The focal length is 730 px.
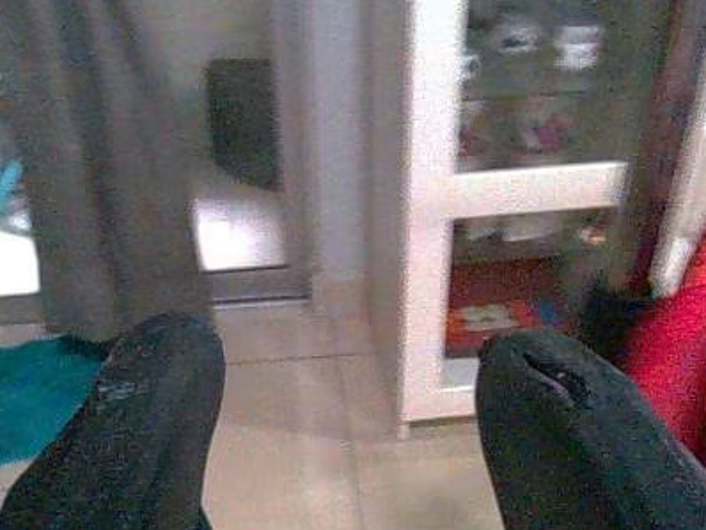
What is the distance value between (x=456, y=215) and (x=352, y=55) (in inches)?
14.96

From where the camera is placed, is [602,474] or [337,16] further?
[337,16]

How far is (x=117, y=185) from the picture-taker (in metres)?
1.091

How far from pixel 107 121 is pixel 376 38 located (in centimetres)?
41.0

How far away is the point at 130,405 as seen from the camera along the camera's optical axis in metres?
0.072

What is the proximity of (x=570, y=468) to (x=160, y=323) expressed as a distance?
0.170 ft

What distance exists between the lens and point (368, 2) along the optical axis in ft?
3.584

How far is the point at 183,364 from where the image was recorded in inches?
3.19

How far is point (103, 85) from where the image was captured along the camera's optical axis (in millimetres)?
1017

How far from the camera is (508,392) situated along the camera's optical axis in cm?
9.2

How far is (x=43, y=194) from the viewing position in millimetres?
1071

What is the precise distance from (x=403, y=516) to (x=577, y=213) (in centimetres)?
50.6

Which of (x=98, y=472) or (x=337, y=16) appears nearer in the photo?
(x=98, y=472)

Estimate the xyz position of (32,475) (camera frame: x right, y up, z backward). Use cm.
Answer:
(-3.0, -2.0, -6.5)

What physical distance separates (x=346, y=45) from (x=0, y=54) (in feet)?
1.733

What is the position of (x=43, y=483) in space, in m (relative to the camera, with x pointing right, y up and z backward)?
(-0.029, -0.020, -0.064)

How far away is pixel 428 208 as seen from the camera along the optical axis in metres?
0.967

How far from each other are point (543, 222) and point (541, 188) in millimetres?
98

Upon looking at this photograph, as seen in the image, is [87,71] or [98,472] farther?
[87,71]

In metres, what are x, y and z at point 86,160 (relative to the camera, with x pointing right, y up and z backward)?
(-0.403, 0.158, -1.062)

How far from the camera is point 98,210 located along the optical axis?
1112mm
